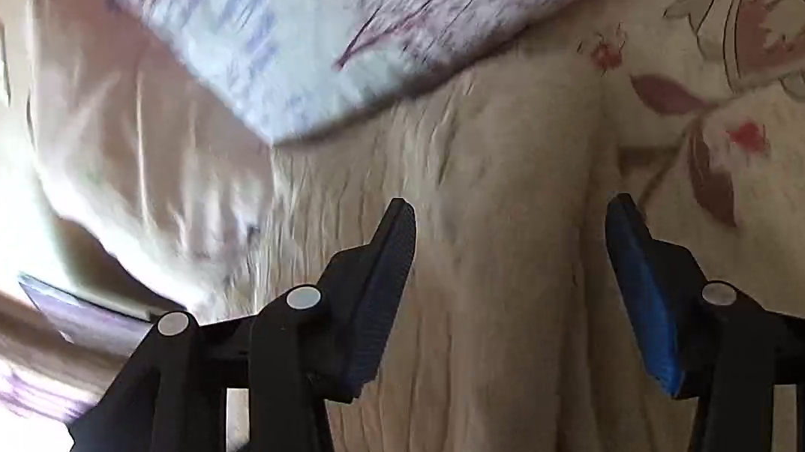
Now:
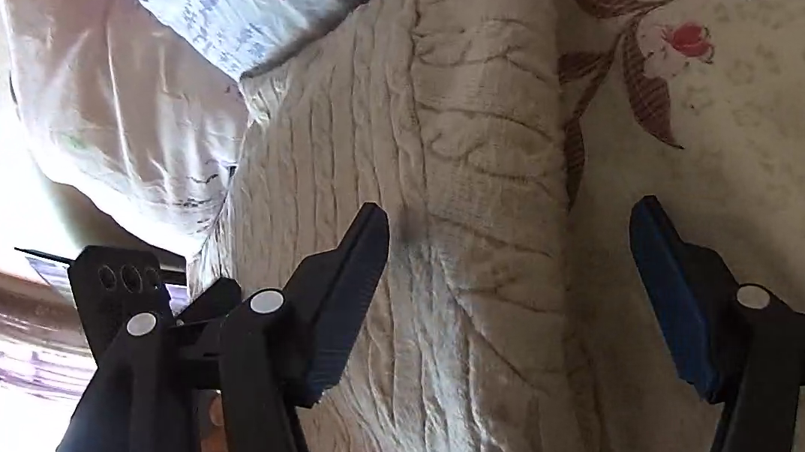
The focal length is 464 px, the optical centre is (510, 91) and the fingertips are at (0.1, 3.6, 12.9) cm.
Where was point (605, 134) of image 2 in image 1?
[670, 217]
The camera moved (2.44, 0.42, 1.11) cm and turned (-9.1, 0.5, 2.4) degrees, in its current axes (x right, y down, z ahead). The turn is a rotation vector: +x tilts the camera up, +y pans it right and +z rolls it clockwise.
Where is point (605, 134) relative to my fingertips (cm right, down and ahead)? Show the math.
In image 1: (670, 217)
Lens distortion: too large to triangulate
Depth by eye ≈ 13.6 cm
Right of the camera = (x - centre x) * depth / focal length = (605 - 510) * 13.6 / 464 = 2.8 cm
Down from the camera = (y - centre y) * depth / focal length = (134 - 91) * 13.6 / 464 = 1.3 cm
Offset = (right, down, depth) - fingertips = (2.8, 1.3, 13.6) - (0.1, 3.6, 12.9) = (2.7, -2.3, 0.7) cm
Would the fingertips close on that exact spot? no
